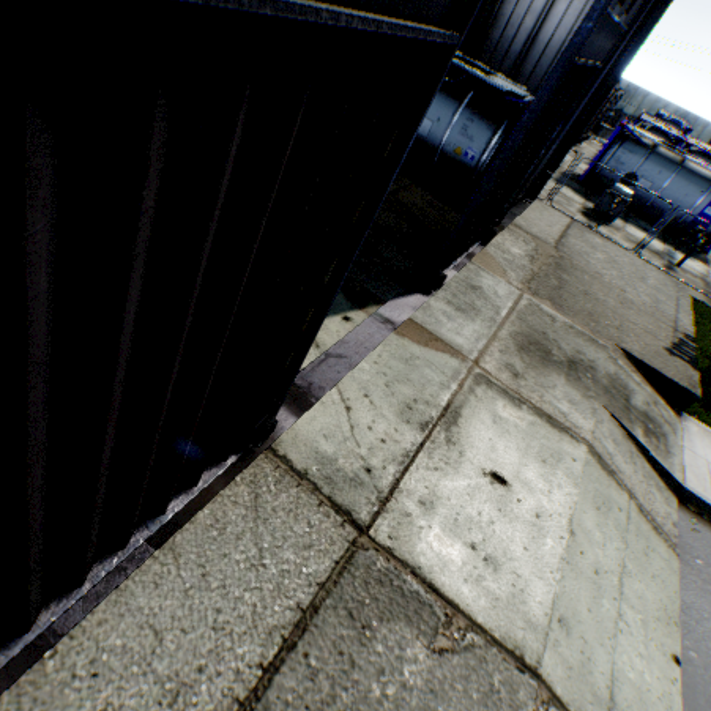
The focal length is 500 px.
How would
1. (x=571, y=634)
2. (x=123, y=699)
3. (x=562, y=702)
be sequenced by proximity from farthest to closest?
(x=571, y=634)
(x=562, y=702)
(x=123, y=699)

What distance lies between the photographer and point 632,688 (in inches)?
249

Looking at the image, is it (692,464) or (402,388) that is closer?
(402,388)

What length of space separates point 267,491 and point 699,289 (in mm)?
21574

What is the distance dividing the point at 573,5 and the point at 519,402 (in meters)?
13.3

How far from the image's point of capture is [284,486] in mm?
5672

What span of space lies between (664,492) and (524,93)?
38.2ft

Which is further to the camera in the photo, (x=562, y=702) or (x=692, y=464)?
(x=692, y=464)

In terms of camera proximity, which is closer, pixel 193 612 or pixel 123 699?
pixel 123 699

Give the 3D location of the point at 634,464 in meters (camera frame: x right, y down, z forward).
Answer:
(4.99, 2.01, 9.81)

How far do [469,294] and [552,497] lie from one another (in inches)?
202

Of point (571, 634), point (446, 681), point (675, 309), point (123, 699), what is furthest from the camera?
point (675, 309)

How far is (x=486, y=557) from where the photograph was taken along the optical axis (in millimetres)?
6222

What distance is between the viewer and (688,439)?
11767mm

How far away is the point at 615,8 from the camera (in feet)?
28.6

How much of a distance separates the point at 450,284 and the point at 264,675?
8831 millimetres

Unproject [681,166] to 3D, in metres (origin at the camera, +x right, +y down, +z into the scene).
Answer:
(14.95, -8.74, 25.87)

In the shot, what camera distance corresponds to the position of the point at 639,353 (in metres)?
12.8

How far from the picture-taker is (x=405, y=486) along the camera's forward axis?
6490 mm

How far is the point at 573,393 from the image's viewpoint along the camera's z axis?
397 inches

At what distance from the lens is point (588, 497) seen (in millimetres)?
8044

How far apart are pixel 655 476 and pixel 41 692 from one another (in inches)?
407

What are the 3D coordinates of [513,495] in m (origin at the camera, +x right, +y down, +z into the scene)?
(2.12, 1.96, 7.24)
